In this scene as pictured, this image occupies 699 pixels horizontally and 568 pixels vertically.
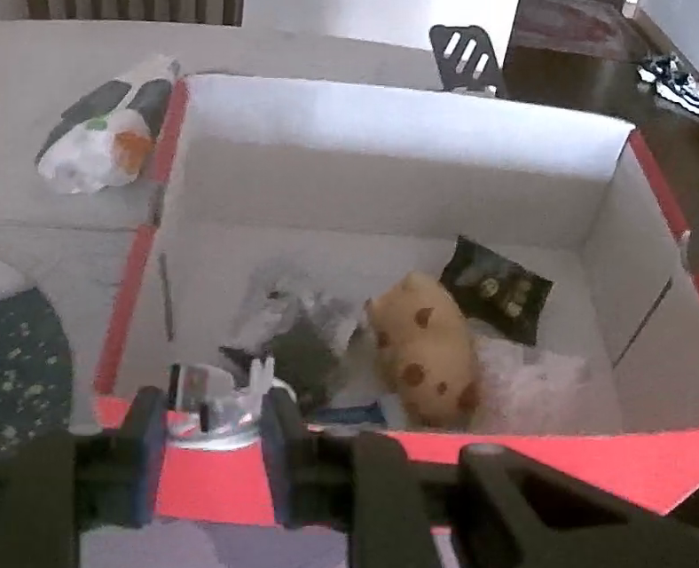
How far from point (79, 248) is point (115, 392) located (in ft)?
0.671

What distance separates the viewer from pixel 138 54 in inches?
22.09

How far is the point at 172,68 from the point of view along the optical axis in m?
0.430

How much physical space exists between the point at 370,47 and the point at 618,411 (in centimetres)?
41.2

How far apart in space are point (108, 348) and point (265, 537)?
130 mm

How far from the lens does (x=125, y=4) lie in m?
1.169

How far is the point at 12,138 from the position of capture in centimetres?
46.0

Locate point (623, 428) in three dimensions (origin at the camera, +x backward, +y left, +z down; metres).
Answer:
(-0.365, -0.166, 0.085)

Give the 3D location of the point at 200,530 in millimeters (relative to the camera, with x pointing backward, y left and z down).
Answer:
(-292, 66, 117)

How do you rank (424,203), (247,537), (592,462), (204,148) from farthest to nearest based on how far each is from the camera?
(424,203) > (204,148) > (247,537) > (592,462)

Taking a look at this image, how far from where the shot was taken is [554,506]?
0.081m

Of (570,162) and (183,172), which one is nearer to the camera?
(183,172)

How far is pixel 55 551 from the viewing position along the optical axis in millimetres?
60

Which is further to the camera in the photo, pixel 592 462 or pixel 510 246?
pixel 510 246

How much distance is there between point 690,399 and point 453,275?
6.15 inches

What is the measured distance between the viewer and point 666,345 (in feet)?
1.089

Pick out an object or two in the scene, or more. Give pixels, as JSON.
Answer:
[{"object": "red box", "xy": [586, 463]}]

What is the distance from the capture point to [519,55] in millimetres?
2305
